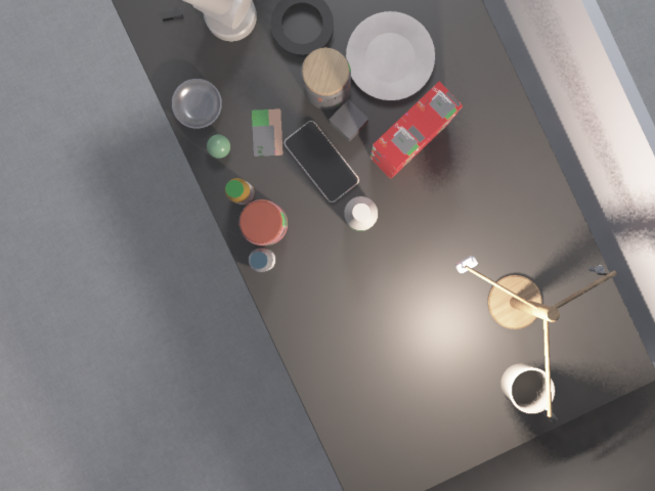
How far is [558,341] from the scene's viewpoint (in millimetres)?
1554

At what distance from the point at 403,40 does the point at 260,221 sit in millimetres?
437

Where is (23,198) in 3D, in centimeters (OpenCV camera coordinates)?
(-81.1, -12.4, 228.2)

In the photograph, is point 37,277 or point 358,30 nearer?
point 358,30

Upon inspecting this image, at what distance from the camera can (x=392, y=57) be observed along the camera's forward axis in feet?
5.11

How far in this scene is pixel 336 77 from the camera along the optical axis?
4.665ft

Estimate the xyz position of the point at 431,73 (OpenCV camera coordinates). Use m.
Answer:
(0.192, -0.319, 1.543)

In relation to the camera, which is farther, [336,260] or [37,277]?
[37,277]

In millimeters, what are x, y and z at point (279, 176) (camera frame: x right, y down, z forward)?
(-88, -129, 1568)

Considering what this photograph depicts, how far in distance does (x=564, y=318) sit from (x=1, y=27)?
1665mm

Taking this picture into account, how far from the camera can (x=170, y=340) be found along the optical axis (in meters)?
2.27

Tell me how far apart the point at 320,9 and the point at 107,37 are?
94.1cm

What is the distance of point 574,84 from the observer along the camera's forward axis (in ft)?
4.74

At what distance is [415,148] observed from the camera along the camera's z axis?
1.35m

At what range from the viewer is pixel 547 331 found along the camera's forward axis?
129.6 centimetres

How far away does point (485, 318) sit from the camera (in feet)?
5.11

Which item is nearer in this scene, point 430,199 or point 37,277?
point 430,199

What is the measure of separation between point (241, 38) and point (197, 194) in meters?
0.78

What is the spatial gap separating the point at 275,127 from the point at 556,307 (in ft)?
2.02

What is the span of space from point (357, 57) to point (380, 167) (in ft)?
0.68

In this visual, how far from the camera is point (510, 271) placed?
5.107ft
